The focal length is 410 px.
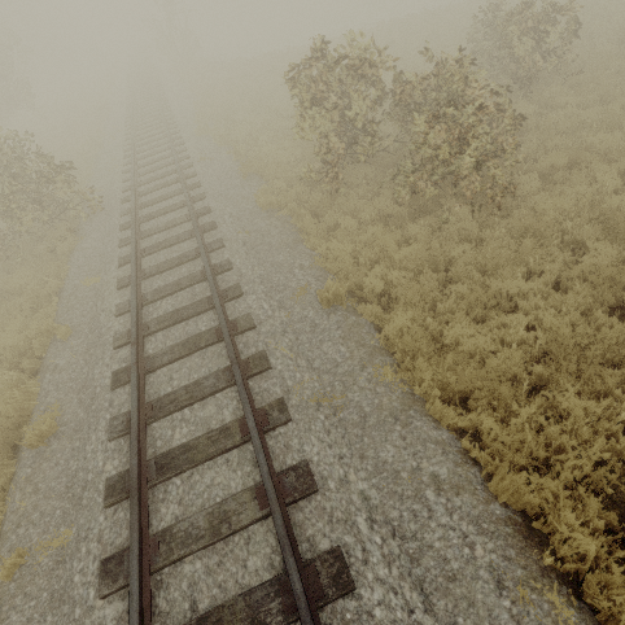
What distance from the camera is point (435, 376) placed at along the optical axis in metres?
5.62

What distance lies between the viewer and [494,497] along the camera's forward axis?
14.8 feet

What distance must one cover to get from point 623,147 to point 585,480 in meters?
7.73

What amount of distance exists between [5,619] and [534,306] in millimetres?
7910

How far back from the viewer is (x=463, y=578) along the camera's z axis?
385 centimetres

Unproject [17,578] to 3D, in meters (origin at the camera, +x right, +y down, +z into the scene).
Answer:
(-3.45, 3.13, 5.04)

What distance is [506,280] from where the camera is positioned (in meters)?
6.66

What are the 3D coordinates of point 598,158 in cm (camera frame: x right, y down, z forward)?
(594, -319, 836)

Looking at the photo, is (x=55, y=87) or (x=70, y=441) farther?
(x=55, y=87)

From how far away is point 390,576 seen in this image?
3931 millimetres

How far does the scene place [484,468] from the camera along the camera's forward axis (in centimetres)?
488

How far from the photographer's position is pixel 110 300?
352 inches

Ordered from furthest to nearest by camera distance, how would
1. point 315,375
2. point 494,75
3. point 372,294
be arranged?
1. point 494,75
2. point 372,294
3. point 315,375

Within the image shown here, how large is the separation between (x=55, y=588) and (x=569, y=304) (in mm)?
7593

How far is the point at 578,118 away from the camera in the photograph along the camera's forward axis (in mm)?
9903

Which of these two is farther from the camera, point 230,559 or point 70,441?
point 70,441

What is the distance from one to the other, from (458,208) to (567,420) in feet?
15.8

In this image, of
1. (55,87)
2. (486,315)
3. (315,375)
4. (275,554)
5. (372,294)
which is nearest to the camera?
(275,554)

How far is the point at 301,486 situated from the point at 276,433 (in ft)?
2.80

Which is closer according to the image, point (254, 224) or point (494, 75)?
point (254, 224)

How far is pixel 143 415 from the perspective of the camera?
612cm

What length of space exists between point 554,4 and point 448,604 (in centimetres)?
1451
